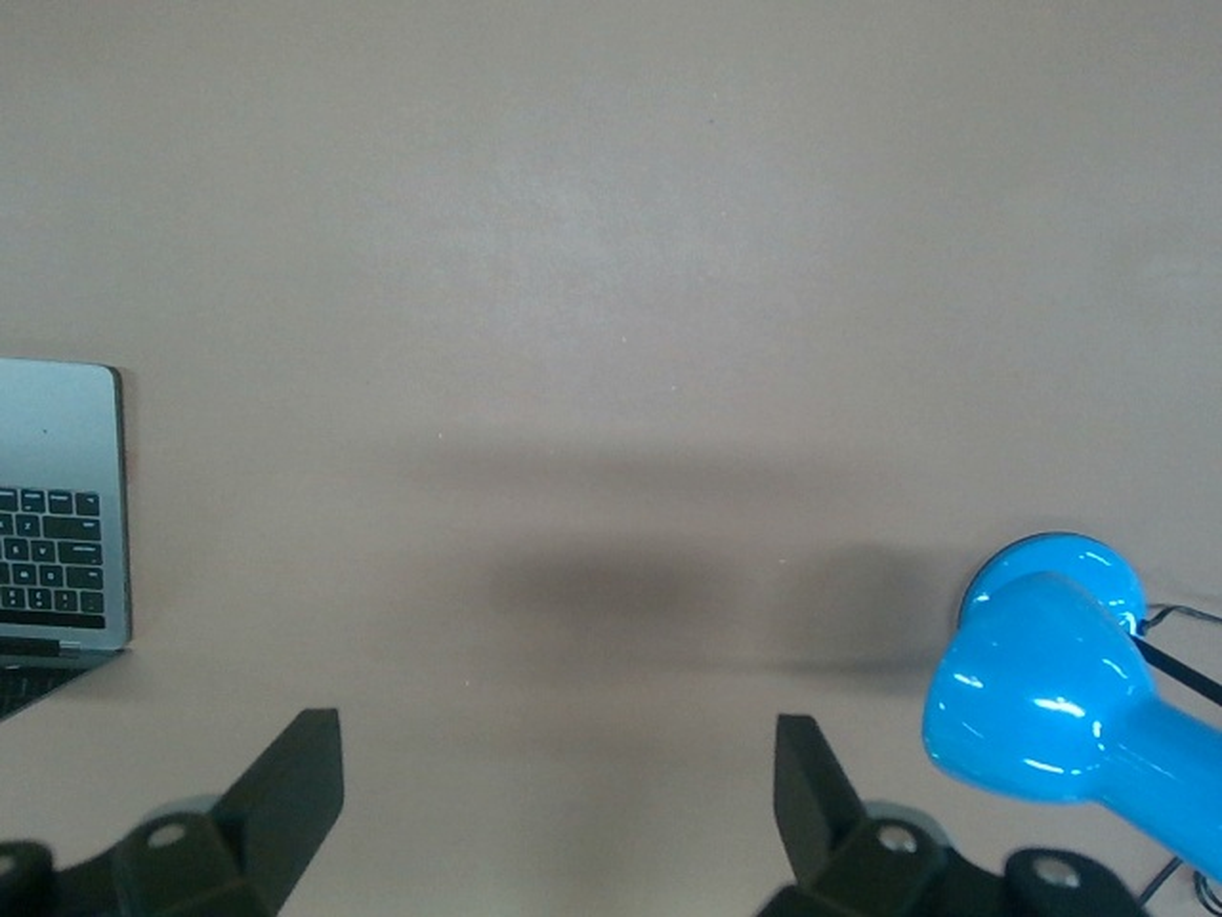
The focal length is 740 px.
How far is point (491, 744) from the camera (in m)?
0.576
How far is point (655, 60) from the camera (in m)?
0.495
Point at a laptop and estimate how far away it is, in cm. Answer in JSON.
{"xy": [65, 602], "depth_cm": 54.0}
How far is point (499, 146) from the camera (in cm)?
50.2
